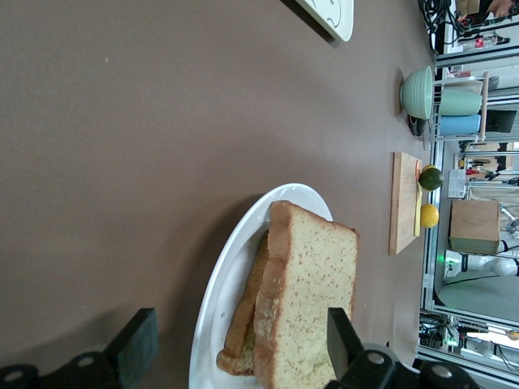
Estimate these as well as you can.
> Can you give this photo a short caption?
Two slices of bread sit on a white plate between the gripper's black fingers.
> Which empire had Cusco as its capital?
The Inca Empire
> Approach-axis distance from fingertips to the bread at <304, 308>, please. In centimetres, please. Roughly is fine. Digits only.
6
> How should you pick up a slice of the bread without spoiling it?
Grip it gently by the crust with light force, so that the soft slice isn't squashed or torn.
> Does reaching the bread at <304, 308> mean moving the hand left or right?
right
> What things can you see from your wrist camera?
I can see sliced bread on a plate, a wooden board, a yellow fruit and a dark green one, a light green bowl, cups on a rack, a brown box and some cables.
